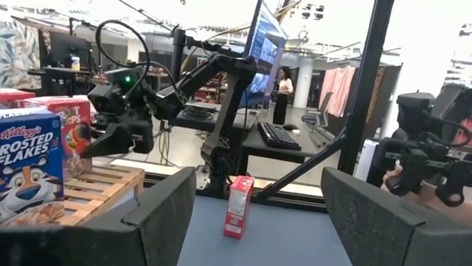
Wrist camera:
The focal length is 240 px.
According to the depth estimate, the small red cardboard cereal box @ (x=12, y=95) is 35.1 centimeters from the camera.
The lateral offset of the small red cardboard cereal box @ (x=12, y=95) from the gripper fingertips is 34.6 centimeters left.
